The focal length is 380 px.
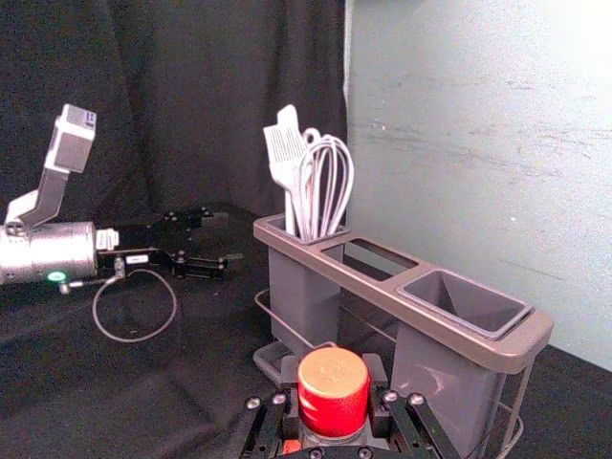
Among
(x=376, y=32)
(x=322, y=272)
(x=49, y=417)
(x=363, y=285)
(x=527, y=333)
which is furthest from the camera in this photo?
(x=376, y=32)

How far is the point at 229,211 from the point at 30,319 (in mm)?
439

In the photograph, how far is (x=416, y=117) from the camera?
815 mm

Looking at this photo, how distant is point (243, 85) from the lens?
33.17 inches

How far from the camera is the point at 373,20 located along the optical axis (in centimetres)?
83.0

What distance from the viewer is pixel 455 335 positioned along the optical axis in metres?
0.198

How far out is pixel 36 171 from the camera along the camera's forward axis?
699 mm

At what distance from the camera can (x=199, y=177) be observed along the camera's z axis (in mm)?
884

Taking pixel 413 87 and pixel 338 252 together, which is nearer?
pixel 338 252

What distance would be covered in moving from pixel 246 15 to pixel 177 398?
2.457 feet

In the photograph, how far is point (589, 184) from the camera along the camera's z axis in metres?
0.617

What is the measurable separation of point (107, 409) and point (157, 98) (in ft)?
2.038

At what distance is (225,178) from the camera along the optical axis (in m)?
0.915

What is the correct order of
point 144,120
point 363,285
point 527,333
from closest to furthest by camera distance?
point 527,333 → point 363,285 → point 144,120

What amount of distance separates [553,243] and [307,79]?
0.622 metres

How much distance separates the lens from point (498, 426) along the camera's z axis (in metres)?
0.337

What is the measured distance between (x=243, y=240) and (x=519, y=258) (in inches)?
21.03

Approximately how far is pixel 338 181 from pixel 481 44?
438mm

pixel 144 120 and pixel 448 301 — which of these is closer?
pixel 448 301

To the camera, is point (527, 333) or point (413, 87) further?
point (413, 87)

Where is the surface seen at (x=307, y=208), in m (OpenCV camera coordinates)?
(0.002, -0.018, 0.321)

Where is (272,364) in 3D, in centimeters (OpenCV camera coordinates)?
(-3.5, 13.9, 38.9)

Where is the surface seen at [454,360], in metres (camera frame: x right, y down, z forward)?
(0.084, 0.074, 0.212)
